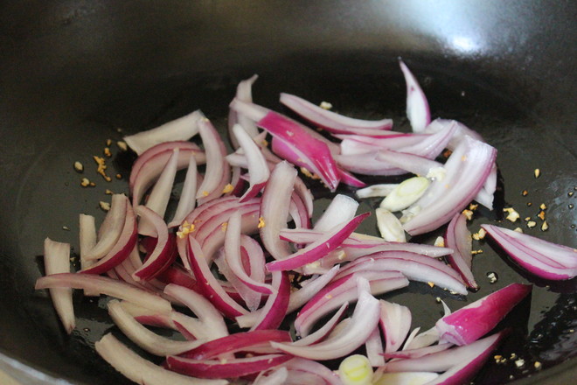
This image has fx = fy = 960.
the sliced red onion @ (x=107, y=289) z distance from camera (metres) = 0.403
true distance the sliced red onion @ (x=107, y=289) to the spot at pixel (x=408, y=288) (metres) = 0.129
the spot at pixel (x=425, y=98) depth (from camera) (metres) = 0.494
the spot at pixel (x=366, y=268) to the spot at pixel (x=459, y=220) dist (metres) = 0.055
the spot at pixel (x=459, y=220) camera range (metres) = 0.436
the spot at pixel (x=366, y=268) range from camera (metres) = 0.410
